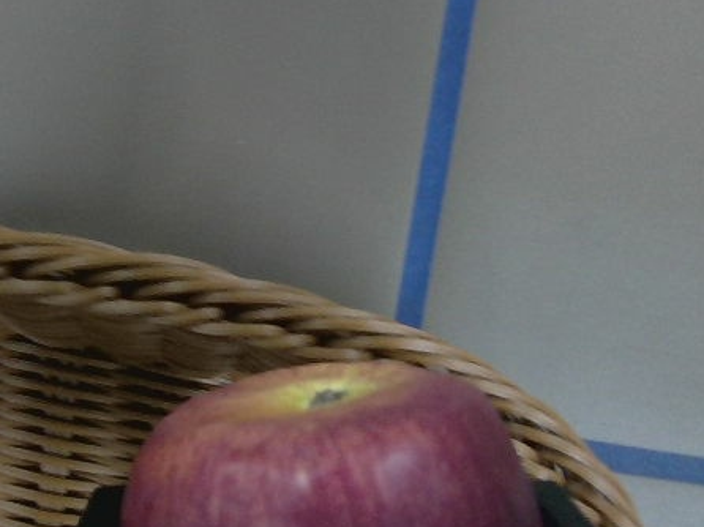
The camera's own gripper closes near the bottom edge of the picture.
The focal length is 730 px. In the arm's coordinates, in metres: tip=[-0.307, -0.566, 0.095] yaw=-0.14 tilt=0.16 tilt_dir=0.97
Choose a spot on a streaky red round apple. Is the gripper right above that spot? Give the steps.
Streaky red round apple: at (332, 496)
Spot straight below the gripper: (322, 508)
Error right in the image: about -0.002 m
Error up in the image: about 0.012 m
Image right, in the arm's axes = (cos(yaw), sin(yaw)) = (cos(-0.14), sin(-0.14)) = (0.990, -0.140)
Image up, in the arm's axes = (-sin(yaw), cos(yaw)) = (0.140, 0.990)
Move = error right * image right + error up * image up = -0.002 * (0.990, -0.140) + 0.012 * (0.140, 0.990) = (0.000, 0.012) m
Goal = tip + move = (-0.307, -0.566) + (0.000, 0.012) = (-0.307, -0.554) m
Distance to move = sqrt(0.000^2 + 0.012^2) = 0.012 m
Lined up (within 0.02 m)? 0.012 < 0.02, so yes
